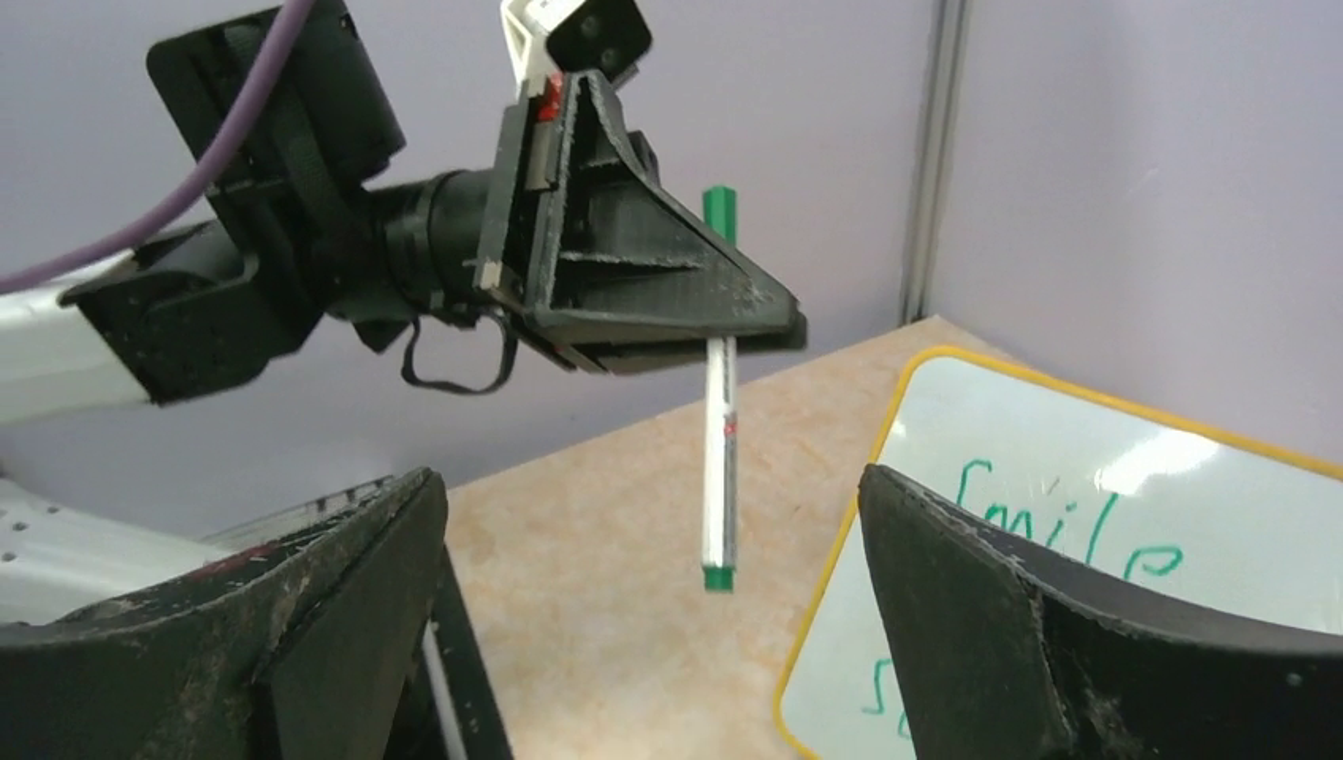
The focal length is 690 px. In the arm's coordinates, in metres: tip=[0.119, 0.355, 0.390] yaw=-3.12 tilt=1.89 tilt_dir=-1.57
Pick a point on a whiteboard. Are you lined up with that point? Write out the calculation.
Whiteboard: at (1191, 510)
Where the gripper would land if it went straight down: below the image
Offset right in the image ≈ 0.258 m
Offset up in the image ≈ 0.139 m
Image right, in the arm's axes = (cos(yaw), sin(yaw)) = (cos(-3.12), sin(-3.12)) = (-1.000, -0.022)
Image up, in the arm's axes = (-sin(yaw), cos(yaw)) = (0.022, -1.000)
Move = offset right × image right + offset up × image up = 0.258 × (-1.000, -0.022) + 0.139 × (0.022, -1.000) = (-0.255, -0.145) m
New position = tip + move = (0.119, 0.355) + (-0.255, -0.145) = (-0.136, 0.210) m
Distance to move = √((-0.255)² + (-0.145)²) = 0.293 m
Lined up (within 0.02 m)? 0.293 ≥ 0.02, so no
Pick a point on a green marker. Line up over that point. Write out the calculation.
Green marker: at (719, 197)
Where the gripper would land if it went straight down: below the image
Offset right in the image ≈ 0.023 m
Offset up in the image ≈ 0.124 m
Image right, in the arm's axes = (cos(yaw), sin(yaw)) = (cos(-3.12), sin(-3.12)) = (-1.000, -0.022)
Image up, in the arm's axes = (-sin(yaw), cos(yaw)) = (0.022, -1.000)
Move = offset right × image right + offset up × image up = 0.023 × (-1.000, -0.022) + 0.124 × (0.022, -1.000) = (-0.020, -0.125) m
New position = tip + move = (0.119, 0.355) + (-0.020, -0.125) = (0.099, 0.230) m
Distance to move = √((-0.020)² + (-0.125)²) = 0.127 m
Lined up before the move (within 0.02 m)? 0.127 ≥ 0.02, so no
